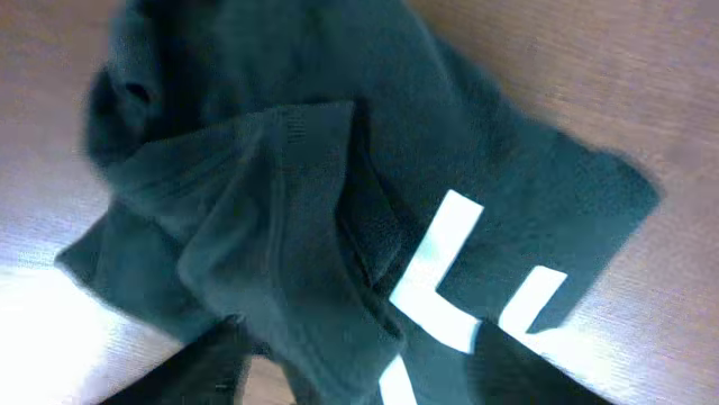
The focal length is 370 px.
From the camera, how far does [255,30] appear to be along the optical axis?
0.603 feet

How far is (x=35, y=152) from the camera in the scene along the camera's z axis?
0.202m

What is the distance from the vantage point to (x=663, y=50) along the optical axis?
17.8cm

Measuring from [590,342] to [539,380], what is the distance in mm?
175

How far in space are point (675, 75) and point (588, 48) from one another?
4.5cm

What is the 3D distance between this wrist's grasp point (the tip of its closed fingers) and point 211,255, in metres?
0.098

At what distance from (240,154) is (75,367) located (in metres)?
0.176

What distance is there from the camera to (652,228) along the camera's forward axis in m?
0.189

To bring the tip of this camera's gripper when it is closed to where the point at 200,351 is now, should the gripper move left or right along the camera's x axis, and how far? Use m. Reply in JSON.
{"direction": "left", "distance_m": 0.030}

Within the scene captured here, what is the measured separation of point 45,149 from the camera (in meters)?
0.201

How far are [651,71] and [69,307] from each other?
343mm

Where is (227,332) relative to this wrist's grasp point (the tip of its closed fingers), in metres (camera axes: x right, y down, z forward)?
(-0.029, -0.005, -0.012)

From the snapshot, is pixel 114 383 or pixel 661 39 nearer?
pixel 661 39

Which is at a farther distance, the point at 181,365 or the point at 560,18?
the point at 560,18

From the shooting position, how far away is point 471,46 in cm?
18.2

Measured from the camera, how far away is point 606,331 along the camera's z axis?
0.647 feet

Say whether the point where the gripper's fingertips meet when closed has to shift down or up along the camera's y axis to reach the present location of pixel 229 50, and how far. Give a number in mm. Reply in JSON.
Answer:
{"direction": "up", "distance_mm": 112}

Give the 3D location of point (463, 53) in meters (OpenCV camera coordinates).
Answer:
(0.054, -0.074, 0.183)

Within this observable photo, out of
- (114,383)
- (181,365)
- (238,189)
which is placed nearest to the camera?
(181,365)

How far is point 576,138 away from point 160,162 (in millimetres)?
206

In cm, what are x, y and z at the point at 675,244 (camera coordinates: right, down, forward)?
(16.8, 2.3, 18.9)

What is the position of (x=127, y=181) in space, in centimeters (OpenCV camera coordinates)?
(-10.6, -0.9, 16.7)

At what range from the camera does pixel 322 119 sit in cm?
16.9

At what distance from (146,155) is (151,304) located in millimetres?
73

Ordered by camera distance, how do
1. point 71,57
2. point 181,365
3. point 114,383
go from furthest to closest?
point 114,383, point 71,57, point 181,365

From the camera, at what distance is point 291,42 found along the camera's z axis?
18.3 centimetres

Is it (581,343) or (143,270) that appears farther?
(581,343)
